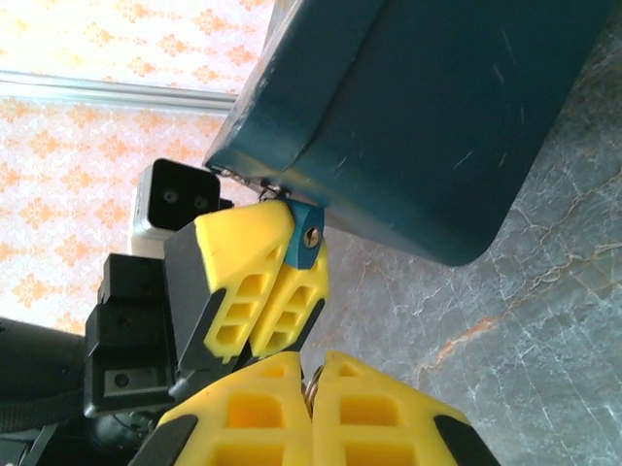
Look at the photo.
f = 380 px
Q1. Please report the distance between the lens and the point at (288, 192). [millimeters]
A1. 143 millimeters

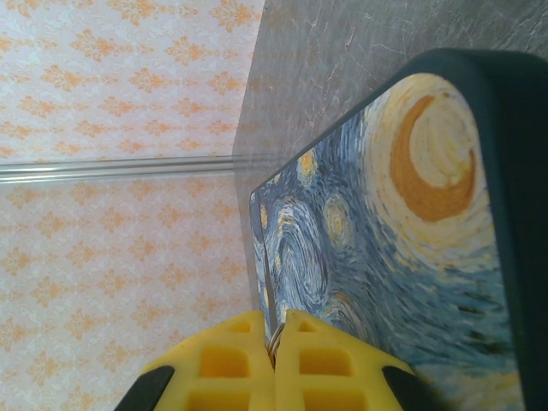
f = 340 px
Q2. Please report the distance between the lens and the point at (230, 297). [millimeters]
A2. 747 millimeters

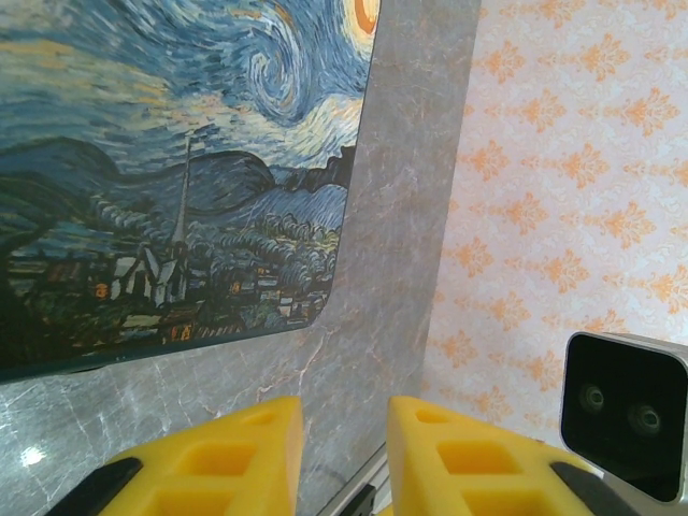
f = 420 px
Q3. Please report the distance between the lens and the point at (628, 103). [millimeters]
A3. 535 millimeters

